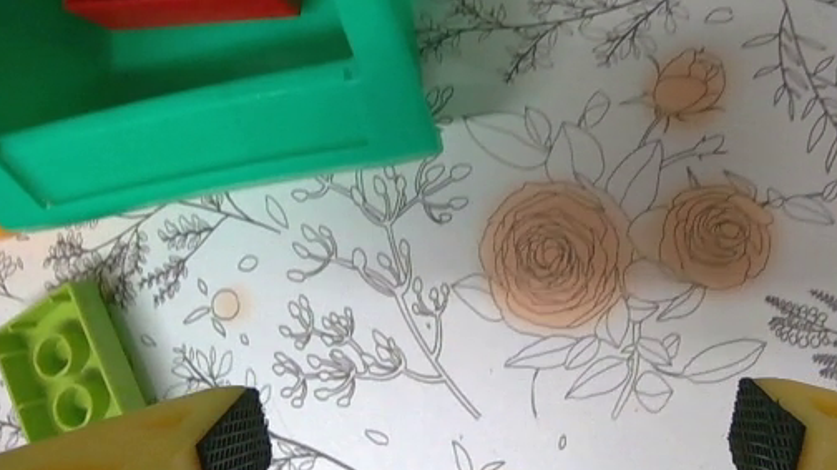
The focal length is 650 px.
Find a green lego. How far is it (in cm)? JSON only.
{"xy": [63, 366], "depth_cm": 18.9}
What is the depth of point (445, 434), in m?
0.170
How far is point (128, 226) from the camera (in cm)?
19.9
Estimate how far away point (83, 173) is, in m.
0.162
